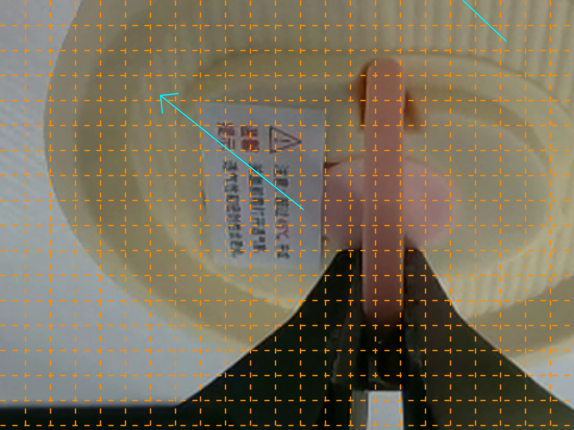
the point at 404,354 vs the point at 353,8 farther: point at 353,8
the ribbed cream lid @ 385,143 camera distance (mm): 121
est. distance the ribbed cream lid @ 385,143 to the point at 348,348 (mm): 37
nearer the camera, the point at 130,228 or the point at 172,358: point at 130,228
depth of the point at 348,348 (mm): 97
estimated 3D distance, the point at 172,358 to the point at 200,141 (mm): 178
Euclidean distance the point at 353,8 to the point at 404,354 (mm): 52
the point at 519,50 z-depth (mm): 119
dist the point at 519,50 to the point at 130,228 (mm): 78
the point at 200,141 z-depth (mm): 136
